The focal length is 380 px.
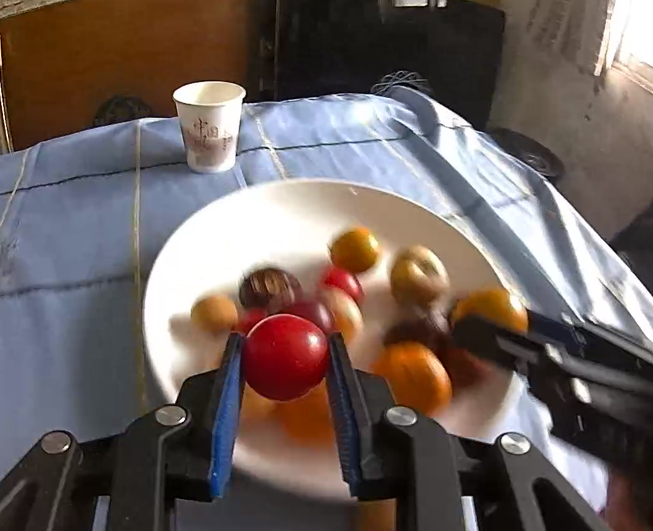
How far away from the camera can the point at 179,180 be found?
1.215ft

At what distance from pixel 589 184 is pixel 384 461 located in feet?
5.283

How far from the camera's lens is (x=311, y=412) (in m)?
0.181

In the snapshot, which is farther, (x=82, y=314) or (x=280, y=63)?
(x=280, y=63)

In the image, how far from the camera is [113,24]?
0.813 meters

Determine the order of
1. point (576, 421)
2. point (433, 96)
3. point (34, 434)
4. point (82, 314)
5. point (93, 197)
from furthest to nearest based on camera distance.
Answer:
point (433, 96), point (93, 197), point (82, 314), point (34, 434), point (576, 421)

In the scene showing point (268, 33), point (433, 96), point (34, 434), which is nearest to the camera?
point (34, 434)

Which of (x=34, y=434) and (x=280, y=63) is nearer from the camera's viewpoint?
(x=34, y=434)

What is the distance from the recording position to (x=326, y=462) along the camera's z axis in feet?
0.611

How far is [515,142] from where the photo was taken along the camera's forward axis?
136.7 centimetres

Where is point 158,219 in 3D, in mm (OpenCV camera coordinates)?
(-154, -42, 323)

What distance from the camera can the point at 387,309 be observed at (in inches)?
11.16

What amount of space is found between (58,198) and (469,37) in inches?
58.60

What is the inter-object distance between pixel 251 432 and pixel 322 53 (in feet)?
3.826

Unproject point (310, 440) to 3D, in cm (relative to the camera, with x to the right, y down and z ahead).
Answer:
(-0.6, 9.2, 18.6)

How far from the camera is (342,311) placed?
0.730 feet

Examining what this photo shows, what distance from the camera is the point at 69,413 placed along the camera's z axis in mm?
185

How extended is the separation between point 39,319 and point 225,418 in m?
0.240

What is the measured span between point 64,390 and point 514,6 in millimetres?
1833

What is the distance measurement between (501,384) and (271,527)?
16.4 cm

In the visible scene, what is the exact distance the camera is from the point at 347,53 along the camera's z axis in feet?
3.605

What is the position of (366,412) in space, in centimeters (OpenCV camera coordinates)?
(1.0, 3.4, 8.4)

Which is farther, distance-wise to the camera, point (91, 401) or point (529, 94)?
point (529, 94)
